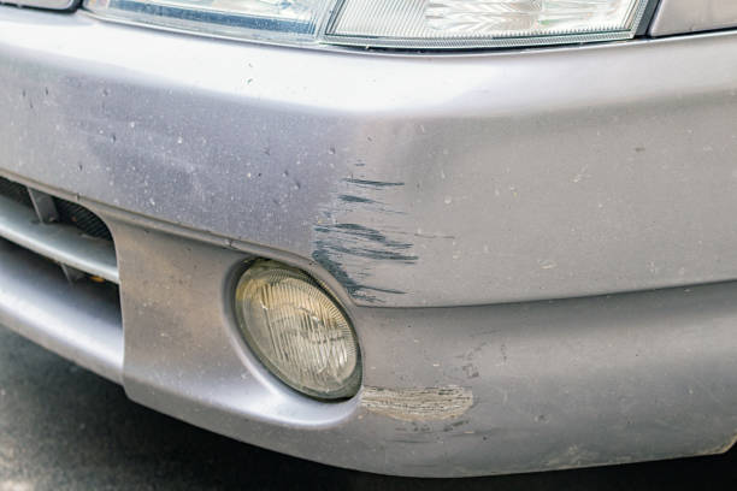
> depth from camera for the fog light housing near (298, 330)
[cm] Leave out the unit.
110.1
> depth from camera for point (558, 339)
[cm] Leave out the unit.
102.9
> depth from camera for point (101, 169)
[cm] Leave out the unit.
108.2
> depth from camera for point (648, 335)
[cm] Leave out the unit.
102.8
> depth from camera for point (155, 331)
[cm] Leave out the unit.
115.2
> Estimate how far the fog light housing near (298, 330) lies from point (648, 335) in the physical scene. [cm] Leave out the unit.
30.1
